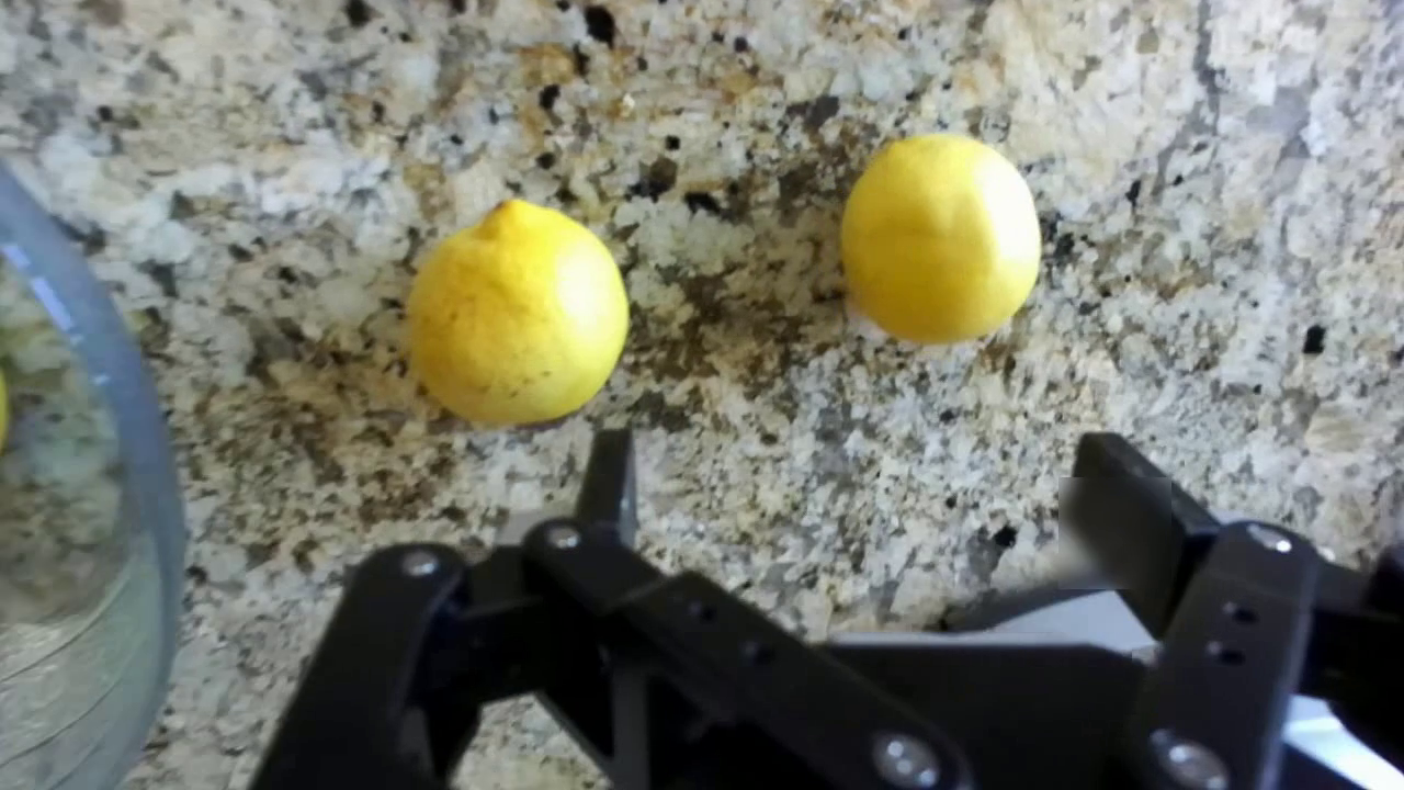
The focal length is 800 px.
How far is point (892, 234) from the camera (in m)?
0.23
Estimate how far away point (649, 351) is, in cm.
28.7
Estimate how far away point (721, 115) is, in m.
0.26
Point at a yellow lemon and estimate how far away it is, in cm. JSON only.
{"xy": [519, 305], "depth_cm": 21.7}
